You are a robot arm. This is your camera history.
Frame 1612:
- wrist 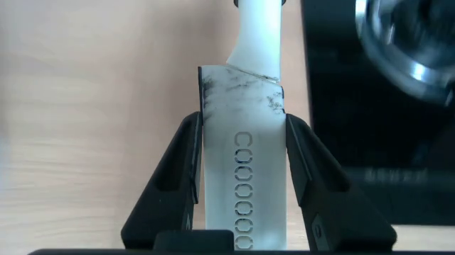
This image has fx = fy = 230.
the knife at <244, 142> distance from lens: 133mm.
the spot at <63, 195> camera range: 241mm.
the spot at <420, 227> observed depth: 258mm.
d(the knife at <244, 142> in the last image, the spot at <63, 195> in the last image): 219mm.
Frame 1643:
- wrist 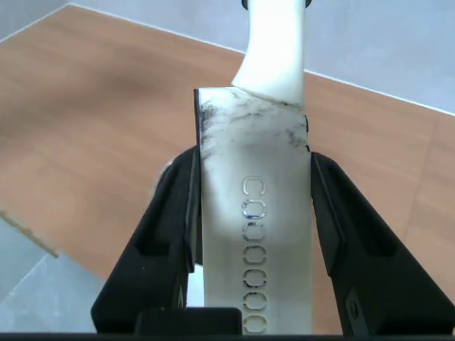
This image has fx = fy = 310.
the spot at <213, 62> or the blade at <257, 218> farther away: The spot at <213, 62>.
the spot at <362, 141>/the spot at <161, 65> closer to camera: The spot at <362, 141>.
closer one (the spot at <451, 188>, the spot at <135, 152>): The spot at <451, 188>.
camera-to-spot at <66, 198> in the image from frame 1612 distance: 240mm.
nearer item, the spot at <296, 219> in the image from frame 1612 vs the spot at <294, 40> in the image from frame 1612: The spot at <296, 219> in the image from frame 1612.
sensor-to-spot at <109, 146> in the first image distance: 261mm.
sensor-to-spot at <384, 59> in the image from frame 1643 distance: 586mm.
